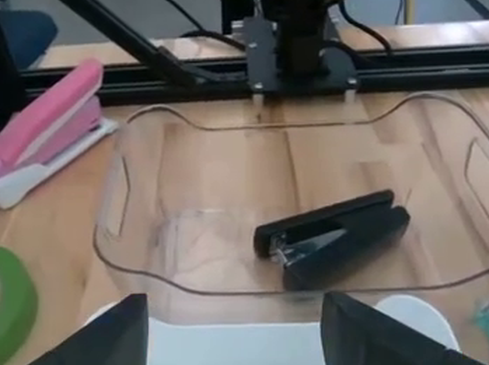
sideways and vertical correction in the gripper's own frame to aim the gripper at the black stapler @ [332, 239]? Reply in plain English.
It's 3.8 inches right and 2.8 inches down in the gripper's frame.

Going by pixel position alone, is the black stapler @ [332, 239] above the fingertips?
Yes.

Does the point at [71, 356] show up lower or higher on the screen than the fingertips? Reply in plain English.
In the picture, the point at [71, 356] appears lower than the fingertips.

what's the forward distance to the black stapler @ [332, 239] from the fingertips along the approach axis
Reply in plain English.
Around 9.1 inches to go.

